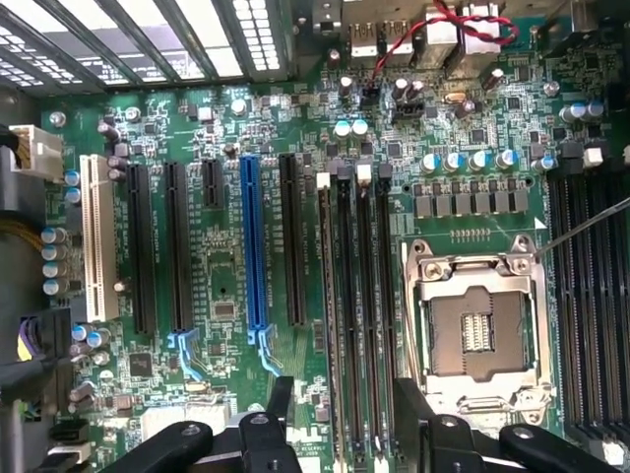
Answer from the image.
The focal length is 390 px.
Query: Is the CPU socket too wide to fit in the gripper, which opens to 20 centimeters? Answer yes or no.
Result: No.
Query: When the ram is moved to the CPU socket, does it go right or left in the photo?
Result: right
